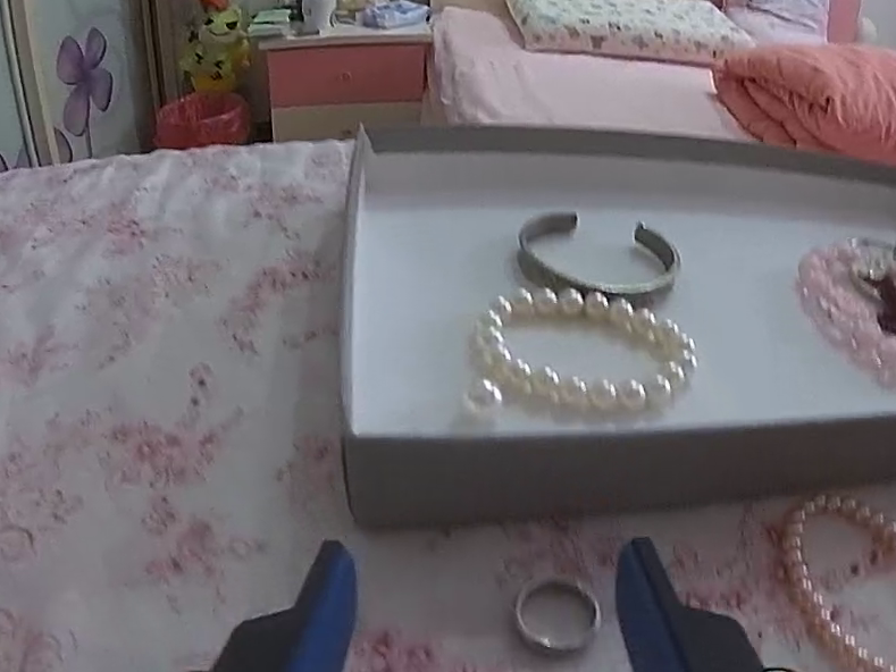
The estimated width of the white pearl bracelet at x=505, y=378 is 78 millimetres.
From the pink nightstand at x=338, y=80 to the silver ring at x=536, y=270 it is 1716 millimetres.
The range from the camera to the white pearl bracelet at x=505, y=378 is 224 millimetres.
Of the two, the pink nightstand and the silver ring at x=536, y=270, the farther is the pink nightstand.
